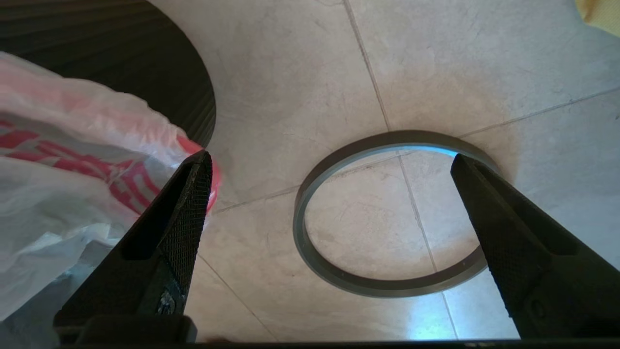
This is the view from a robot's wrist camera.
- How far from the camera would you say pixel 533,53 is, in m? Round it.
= 0.25
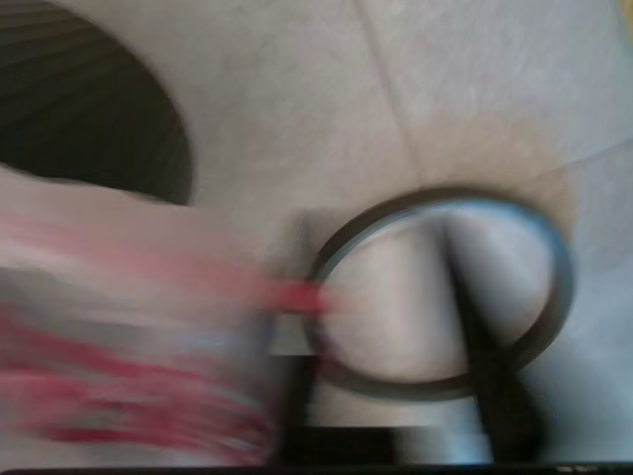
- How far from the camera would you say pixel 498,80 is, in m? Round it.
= 0.28
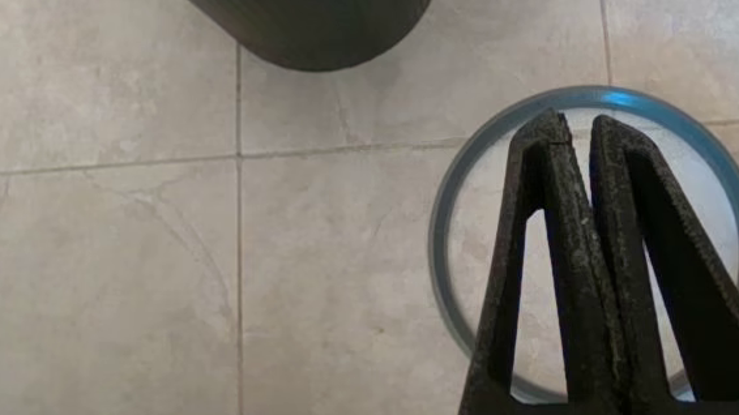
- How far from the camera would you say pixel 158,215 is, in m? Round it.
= 0.70
